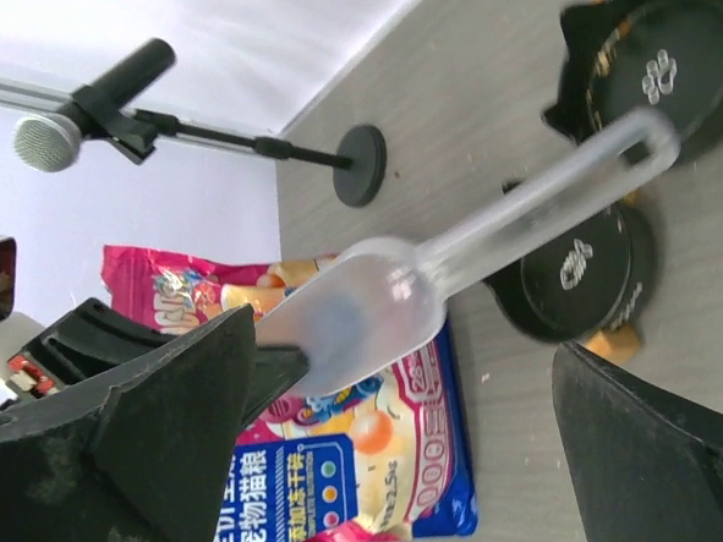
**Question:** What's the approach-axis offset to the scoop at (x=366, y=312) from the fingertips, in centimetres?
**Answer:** 7.2 centimetres

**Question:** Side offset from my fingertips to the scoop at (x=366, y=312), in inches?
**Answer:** Left by 0.7 inches

